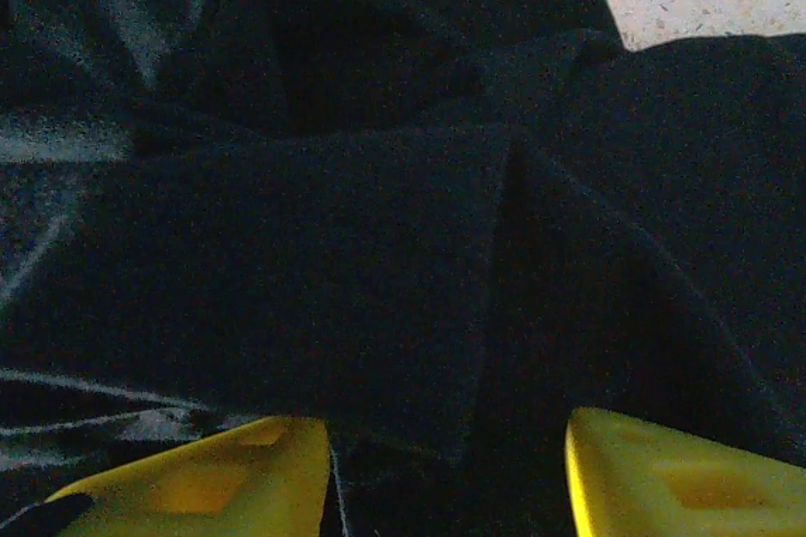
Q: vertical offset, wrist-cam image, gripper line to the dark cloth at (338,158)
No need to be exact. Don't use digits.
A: forty-eight millimetres up
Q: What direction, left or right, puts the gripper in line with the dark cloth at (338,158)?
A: left
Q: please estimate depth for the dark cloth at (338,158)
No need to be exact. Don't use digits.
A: seventy-five millimetres
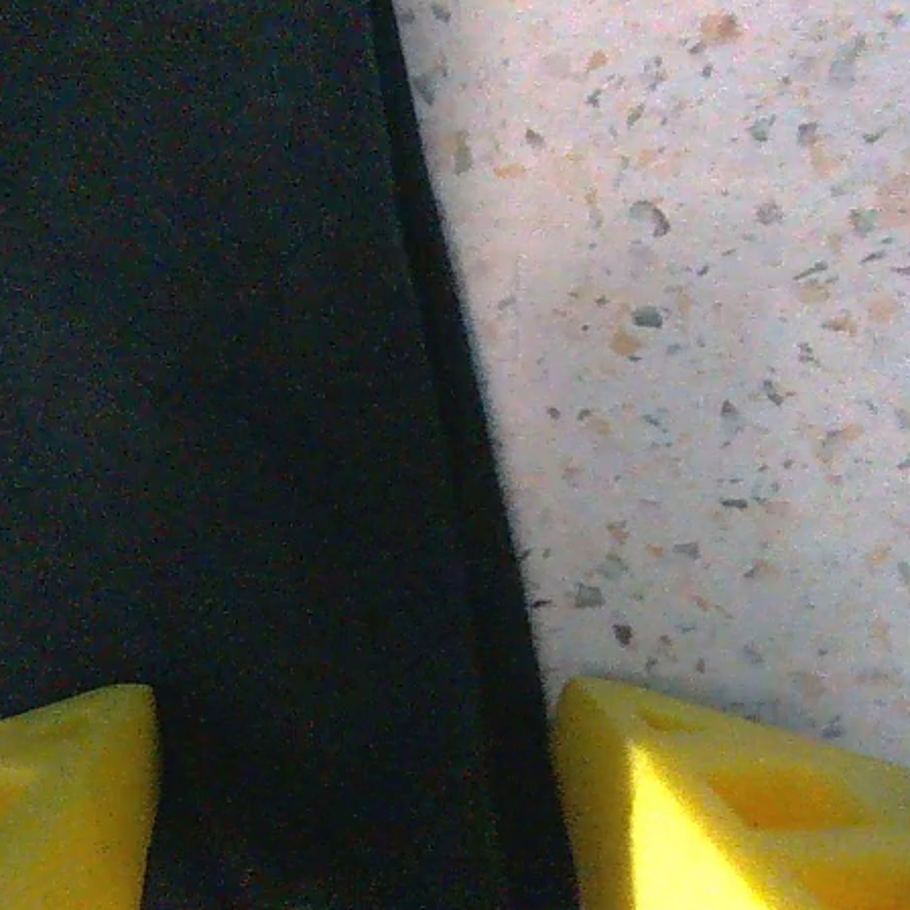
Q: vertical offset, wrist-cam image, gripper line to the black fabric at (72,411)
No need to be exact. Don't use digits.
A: twenty-seven millimetres up
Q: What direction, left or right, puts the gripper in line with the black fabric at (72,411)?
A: left
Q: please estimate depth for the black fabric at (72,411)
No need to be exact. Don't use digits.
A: one hundred seven millimetres
